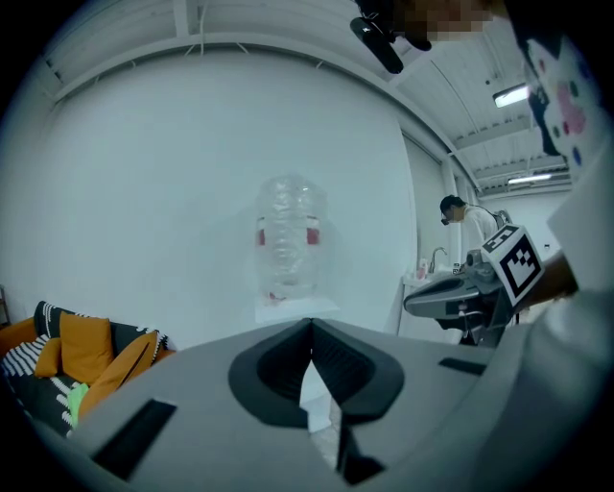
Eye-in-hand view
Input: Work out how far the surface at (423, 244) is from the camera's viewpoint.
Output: 151.7 cm
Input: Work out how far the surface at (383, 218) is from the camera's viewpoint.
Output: 98.2 cm
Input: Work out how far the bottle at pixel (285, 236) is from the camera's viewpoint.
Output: 46.6 cm
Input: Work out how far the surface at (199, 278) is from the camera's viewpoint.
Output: 57.7 cm
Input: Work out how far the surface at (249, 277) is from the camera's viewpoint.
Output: 66.4 cm
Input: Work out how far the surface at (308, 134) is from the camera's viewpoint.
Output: 78.7 cm
